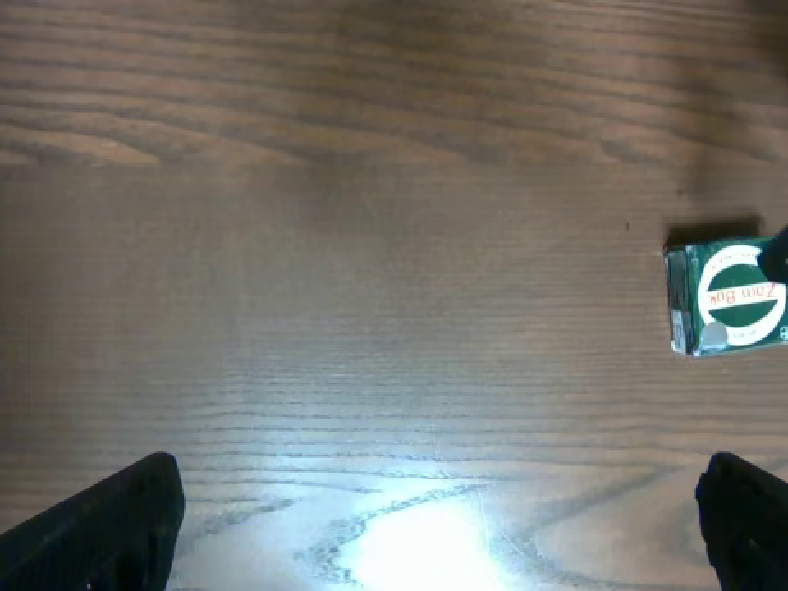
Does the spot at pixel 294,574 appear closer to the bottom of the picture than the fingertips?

yes

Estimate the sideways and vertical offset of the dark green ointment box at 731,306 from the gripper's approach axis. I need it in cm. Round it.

right by 16 centimetres, down by 6 centimetres

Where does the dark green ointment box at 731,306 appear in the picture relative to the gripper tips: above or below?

above

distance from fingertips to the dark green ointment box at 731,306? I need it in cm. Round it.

26 centimetres

